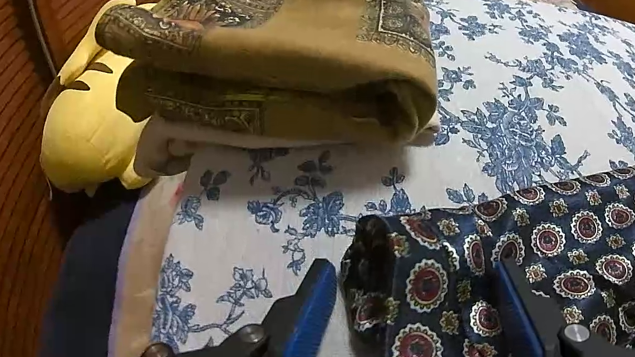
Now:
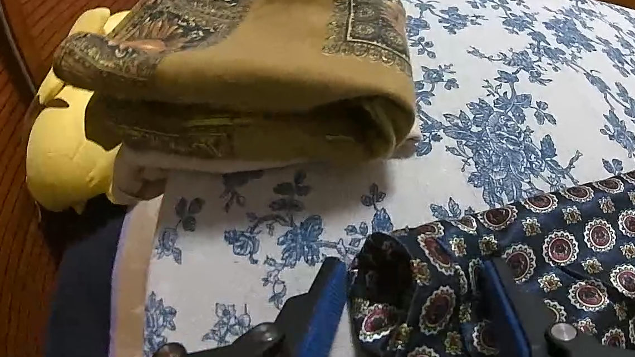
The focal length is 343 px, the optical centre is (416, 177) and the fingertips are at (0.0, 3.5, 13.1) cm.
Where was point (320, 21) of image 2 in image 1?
[352, 14]
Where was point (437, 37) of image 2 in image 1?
[457, 42]
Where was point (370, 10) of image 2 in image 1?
[399, 7]
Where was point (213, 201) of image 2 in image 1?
[239, 174]
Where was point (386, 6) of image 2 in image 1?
[413, 6]
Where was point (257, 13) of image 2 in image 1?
[291, 5]
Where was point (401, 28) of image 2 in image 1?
[426, 27]
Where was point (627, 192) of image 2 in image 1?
[613, 186]
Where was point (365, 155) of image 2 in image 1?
[389, 138]
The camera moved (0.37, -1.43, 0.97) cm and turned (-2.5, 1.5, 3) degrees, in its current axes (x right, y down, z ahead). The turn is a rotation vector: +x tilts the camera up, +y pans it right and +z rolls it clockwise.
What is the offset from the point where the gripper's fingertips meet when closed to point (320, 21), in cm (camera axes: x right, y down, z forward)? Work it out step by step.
Same point in image 1: (352, 14)
Lens distortion: noticeable, but triangulation still works here
With the camera's turn undone = (352, 14) rotated by (2.5, -1.5, -3) degrees = (332, -2)
Disparity in y = -2 - 21 = -23 px
Pixels from centre = -2 - 177 = -179 px
Depth = (focal length · move down - pixels from centre · move ahead) / disparity = (343 · (-1.43) - (-179) · 0.97) / (-23) = (-490.49 - (-173.63)) / (-23) = -316.86 / (-23) = 13.8 cm
Right of the camera ≈ -4.3 cm
Down from the camera ≈ -7.0 cm
From the fingertips = (right, down, depth) - fingertips = (-4.3, -7.0, 13.8) - (0.0, 3.5, 13.1) = (-4.3, -10.5, 0.7) cm
Would closing now pinch that exact spot? no
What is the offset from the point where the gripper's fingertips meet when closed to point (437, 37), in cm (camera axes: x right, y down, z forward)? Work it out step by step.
Same point in image 1: (457, 42)
Lens distortion: small
With the camera's turn undone = (457, 42) rotated by (2.5, -1.5, -3) degrees = (441, 23)
Disparity in y = 23 - 37 = -14 px
Pixels from centre = 23 - 177 = -154 px
Depth = (focal length · move down - pixels from centre · move ahead) / disparity = (343 · (-1.43) - (-154) · 0.97) / (-14) = (-490.49 - (-149.38)) / (-14) = -341.11 / (-14) = 24.4 cm
Right of the camera ≈ 1.6 cm
Down from the camera ≈ -10.6 cm
From the fingertips = (right, down, depth) - fingertips = (1.6, -10.6, 24.4) - (0.0, 3.5, 13.1) = (1.6, -14.1, 11.3) cm
Would closing now pinch that exact spot? no
